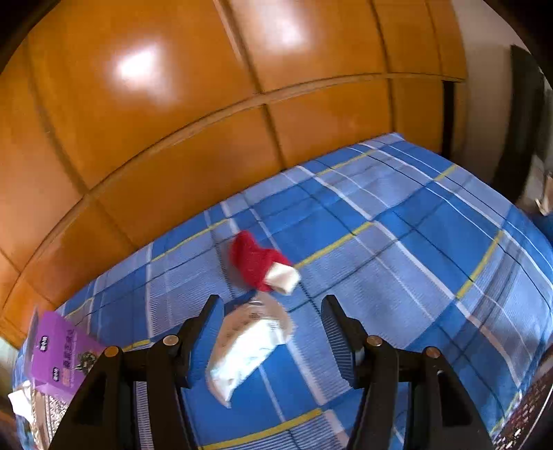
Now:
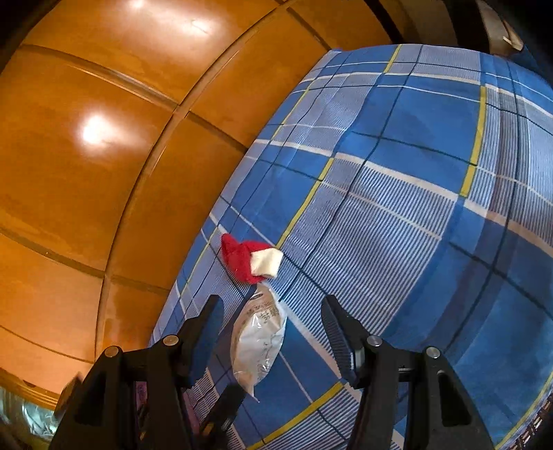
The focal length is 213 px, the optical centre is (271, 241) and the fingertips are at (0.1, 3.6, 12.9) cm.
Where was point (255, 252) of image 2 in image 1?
[277, 263]
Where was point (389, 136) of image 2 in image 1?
[421, 231]
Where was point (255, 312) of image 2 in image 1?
[262, 318]
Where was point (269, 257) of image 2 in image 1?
[288, 273]
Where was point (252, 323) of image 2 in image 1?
[256, 327]
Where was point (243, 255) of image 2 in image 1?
[265, 260]
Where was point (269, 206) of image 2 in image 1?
[296, 229]
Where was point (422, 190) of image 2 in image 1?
[431, 282]
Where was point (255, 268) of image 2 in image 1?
[270, 277]
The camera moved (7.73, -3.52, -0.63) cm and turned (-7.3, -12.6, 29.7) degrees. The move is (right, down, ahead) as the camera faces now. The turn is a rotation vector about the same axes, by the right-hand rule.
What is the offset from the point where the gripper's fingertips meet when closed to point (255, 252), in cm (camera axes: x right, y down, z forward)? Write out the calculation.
In image 1: (277, 263)
Lens distortion: small
With the camera's turn undone = (277, 263) rotated by (7.3, 12.6, -29.7) degrees = (326, 219)
Shift in x = 326 − 255 = 71 px
Pixels from centre = 326 − 271 = 55 px
Depth = (focal length × move right − pixels from centre × move ahead) ÷ shift = (213 × 7.73 − 55 × (-0.63)) ÷ 71 = (1646.49 − (-34.65)) ÷ 71 = 1681.14 ÷ 71 = 23.7 cm
Right of the camera = (x − centre x) × depth ÷ focal length = (255 − 271) × 23.7 ÷ 213 = -1.8 cm
Down from the camera = (y − centre y) × depth ÷ focal length = (252 − 241) × 23.7 ÷ 213 = 1.2 cm
Offset = (right, down, depth) − fingertips = (-1.8, 1.2, 23.7) − (0.1, 3.6, 12.9) = (-1.9, -2.4, 10.8) cm
Between the fingers? no
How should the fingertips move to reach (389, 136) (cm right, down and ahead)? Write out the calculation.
In image 1: (421, 231)
Lens distortion: too large to triangulate
Estimated depth ≈ 18.3 cm
Right of the camera ≈ 12.7 cm
Down from the camera ≈ -11.2 cm
Offset = (right, down, depth) − fingertips = (12.7, -11.2, 18.3) − (0.1, 3.6, 12.9) = (12.6, -14.8, 5.4) cm
Between the fingers? no
